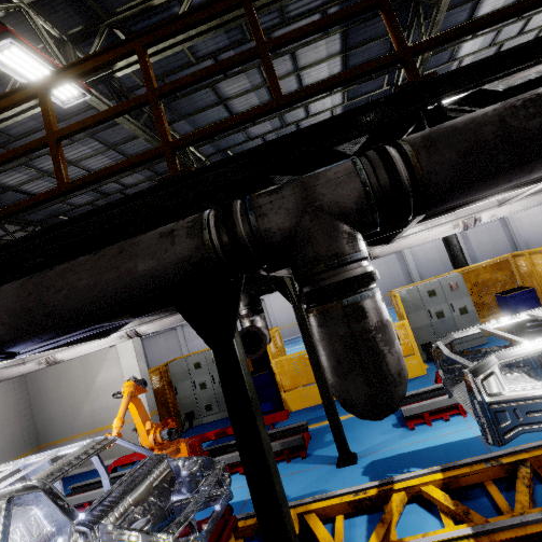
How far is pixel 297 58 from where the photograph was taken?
9050mm

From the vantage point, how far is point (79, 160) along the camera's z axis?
36.0ft

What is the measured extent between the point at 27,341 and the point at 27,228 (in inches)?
607

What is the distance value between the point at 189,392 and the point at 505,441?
1045 cm

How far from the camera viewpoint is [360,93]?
1169 centimetres

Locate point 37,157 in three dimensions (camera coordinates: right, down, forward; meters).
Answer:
(-6.78, -3.35, 10.24)

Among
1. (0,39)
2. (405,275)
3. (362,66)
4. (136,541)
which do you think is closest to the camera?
(362,66)

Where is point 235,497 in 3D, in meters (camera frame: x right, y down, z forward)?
(-0.60, 3.95, 6.47)

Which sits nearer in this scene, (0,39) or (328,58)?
(0,39)

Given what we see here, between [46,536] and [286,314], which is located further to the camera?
[286,314]

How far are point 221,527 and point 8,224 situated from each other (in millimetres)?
14244

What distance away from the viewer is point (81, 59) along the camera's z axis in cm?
298

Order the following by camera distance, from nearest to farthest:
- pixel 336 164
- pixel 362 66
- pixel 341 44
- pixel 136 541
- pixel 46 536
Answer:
pixel 336 164 → pixel 362 66 → pixel 136 541 → pixel 46 536 → pixel 341 44

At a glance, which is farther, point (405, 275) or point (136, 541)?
point (405, 275)

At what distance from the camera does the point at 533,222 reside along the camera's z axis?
24.5m

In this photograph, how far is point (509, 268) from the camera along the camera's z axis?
10628 mm

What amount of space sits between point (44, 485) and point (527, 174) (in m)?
5.91

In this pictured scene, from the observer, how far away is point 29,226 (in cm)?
1482

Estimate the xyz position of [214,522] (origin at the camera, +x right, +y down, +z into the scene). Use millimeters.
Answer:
(-681, 3124, 4649)

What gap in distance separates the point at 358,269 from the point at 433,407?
5759mm

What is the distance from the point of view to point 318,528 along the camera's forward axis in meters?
4.58

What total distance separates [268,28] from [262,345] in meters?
7.18

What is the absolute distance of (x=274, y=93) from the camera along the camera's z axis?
2617 mm
